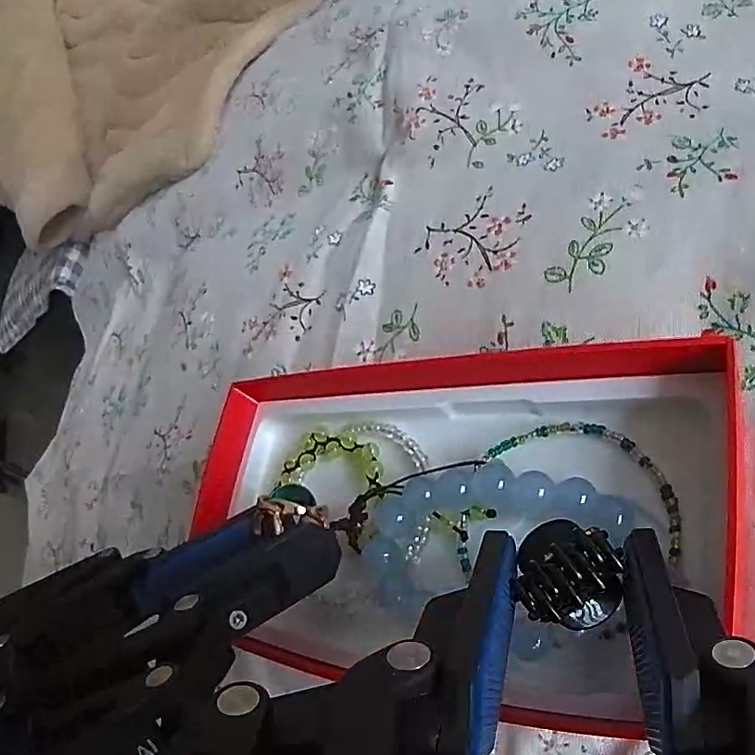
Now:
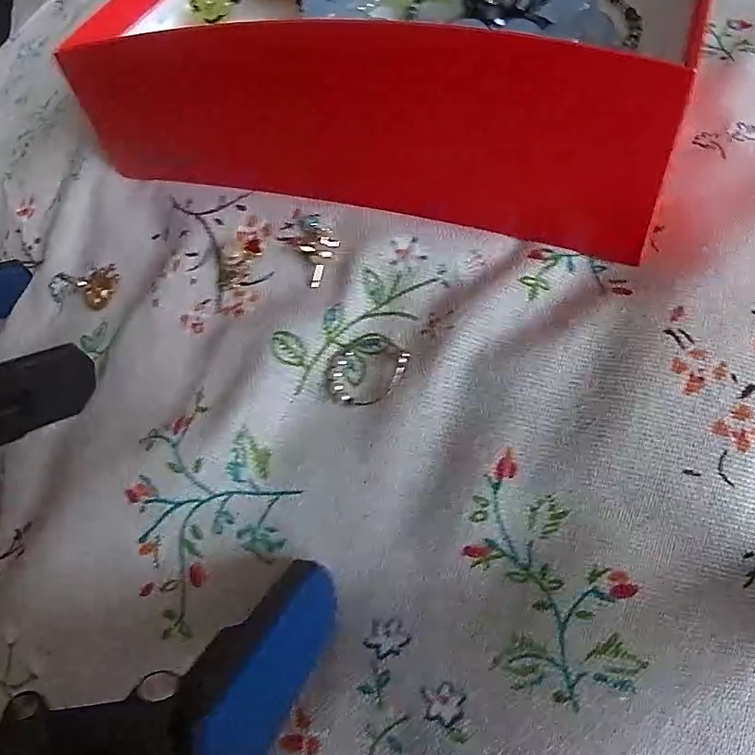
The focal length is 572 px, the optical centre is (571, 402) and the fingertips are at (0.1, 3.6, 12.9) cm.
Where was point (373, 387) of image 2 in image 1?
out of view
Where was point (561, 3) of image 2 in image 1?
[599, 527]
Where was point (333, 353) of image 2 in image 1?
out of view
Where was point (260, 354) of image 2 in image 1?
out of view
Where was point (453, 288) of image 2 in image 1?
out of view
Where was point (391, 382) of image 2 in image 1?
out of view
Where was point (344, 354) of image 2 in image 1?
out of view
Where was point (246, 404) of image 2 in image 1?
out of view
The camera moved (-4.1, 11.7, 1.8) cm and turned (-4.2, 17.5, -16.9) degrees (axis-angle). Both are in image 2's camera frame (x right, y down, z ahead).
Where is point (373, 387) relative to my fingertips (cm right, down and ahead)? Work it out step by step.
Same point in image 1: out of view, so can't triangulate
Depth by eye ≈ 12.1 cm
Right of the camera ≈ -4.4 cm
Down from the camera ≈ -0.3 cm
From the fingertips = (right, down, depth) - fingertips = (-4.4, -0.3, 12.1) - (0.1, 3.6, 12.9) = (-4.5, -3.9, -0.8) cm
Between the fingers? no
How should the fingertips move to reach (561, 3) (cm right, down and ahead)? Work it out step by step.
Same point in image 1: (599, 527)
Lens distortion: too large to triangulate
Depth by eye ≈ 12.1 cm
Right of the camera ≈ -0.2 cm
Down from the camera ≈ -10.3 cm
From the fingertips = (right, down, depth) - fingertips = (-0.2, -10.3, 12.1) - (0.1, 3.6, 12.9) = (-0.3, -13.9, -0.8) cm
Between the fingers? no
